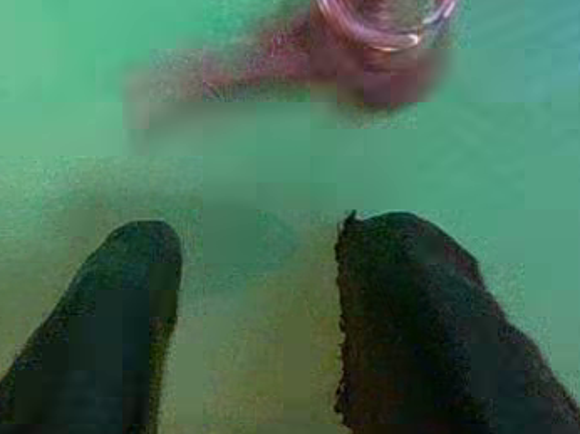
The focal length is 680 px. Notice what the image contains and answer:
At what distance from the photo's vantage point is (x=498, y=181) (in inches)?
4.13

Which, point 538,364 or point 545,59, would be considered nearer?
point 538,364

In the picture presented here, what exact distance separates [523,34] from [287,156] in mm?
39

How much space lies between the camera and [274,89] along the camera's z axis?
0.107 m

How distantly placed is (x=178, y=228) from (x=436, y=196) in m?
0.041

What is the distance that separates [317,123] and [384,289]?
1.38 inches

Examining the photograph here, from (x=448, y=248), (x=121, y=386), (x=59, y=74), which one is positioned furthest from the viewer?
(x=59, y=74)

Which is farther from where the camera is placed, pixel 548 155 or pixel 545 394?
pixel 548 155

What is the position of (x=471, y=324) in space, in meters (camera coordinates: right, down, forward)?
(0.018, 0.011, 0.071)

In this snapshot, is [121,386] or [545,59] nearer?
[121,386]

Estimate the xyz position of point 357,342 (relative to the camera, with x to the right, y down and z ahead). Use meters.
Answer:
(0.008, 0.016, 0.088)

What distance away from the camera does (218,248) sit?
4.29 inches

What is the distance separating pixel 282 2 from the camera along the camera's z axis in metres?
0.106

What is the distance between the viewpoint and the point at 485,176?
10.5cm

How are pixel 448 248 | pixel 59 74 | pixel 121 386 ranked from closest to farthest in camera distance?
pixel 121 386, pixel 448 248, pixel 59 74

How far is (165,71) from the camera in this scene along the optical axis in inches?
4.32

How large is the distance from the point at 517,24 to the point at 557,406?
0.191 ft

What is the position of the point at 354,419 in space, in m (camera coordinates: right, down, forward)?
(0.008, 0.026, 0.092)

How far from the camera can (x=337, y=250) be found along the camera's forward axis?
0.340 ft

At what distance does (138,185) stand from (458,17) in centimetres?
5.6

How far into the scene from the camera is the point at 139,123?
0.111 m

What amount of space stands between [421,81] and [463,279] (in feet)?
0.118

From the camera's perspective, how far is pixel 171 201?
0.110 m
